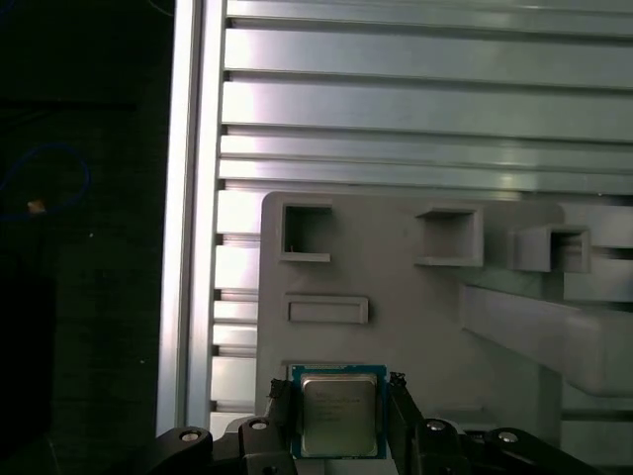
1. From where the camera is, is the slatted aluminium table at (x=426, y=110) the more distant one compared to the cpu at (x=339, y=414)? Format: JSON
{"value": true}
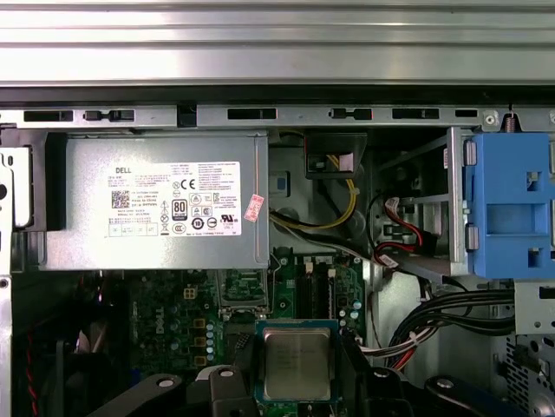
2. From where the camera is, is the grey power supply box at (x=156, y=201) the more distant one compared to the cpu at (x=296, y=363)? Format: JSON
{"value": true}
